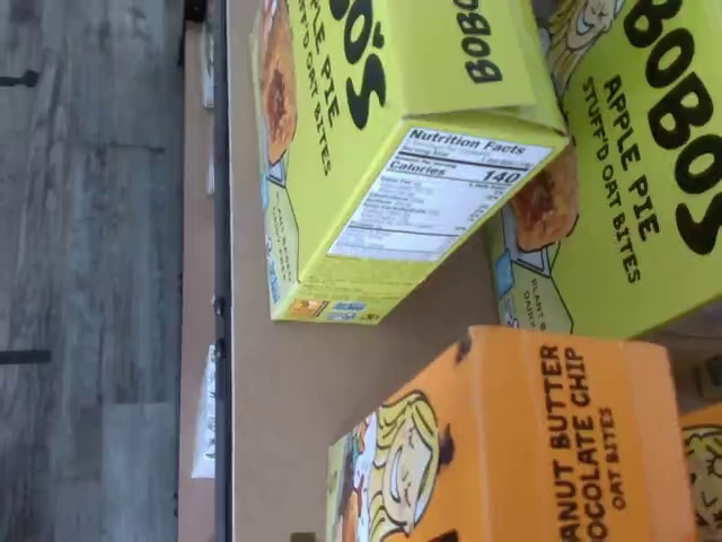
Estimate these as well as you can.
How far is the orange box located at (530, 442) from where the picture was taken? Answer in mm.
139 millimeters.
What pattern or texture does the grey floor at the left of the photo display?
The floor displays a wood-grain plank pattern.
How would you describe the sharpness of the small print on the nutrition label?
The small print is blurry and largely difficult to read.
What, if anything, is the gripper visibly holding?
Nothing is visibly held.
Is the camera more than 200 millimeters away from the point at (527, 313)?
Yes.
